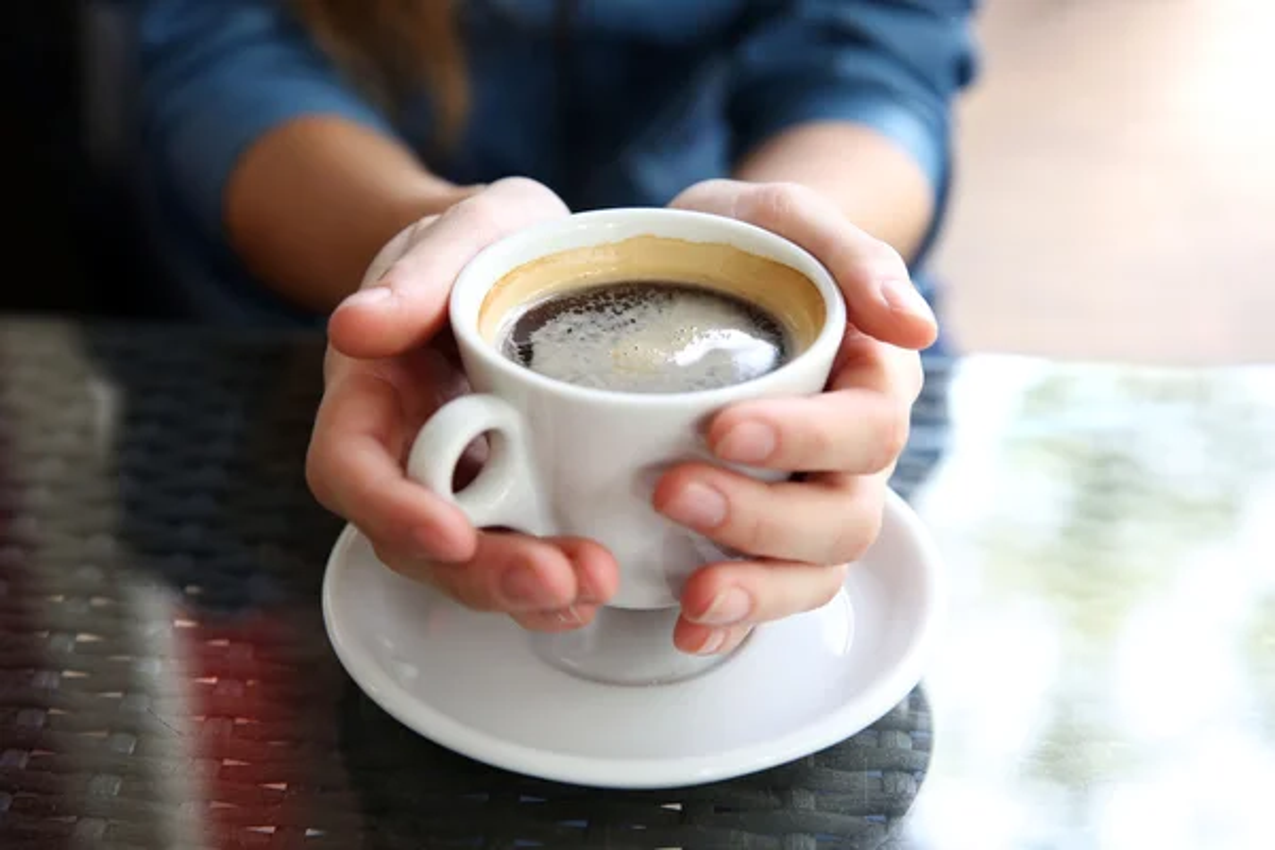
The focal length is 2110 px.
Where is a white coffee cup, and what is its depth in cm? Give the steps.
Pixel: (613, 430)
Edges: (553, 655), (698, 213)
Size in pixels = sqrt((698 - 553)**2 + (655 - 213)**2) = 465 px
Actual size ~ 10.5 cm
Depth = focal length * actual size / size in pixels = 2110 * 10.5 / 465 = 47.6 cm
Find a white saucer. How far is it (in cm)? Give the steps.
Pixel: (638, 723)
Edges: (358, 681), (919, 668)
Size in pixels = sqrt((919 - 358)**2 + (681 - 668)**2) = 561 px
Actual size ~ 13.3 cm
Depth = focal length * actual size / size in pixels = 2110 * 13.3 / 561 = 50.0 cm
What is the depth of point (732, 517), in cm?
46.6
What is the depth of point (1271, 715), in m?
0.516
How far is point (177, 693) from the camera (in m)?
0.526
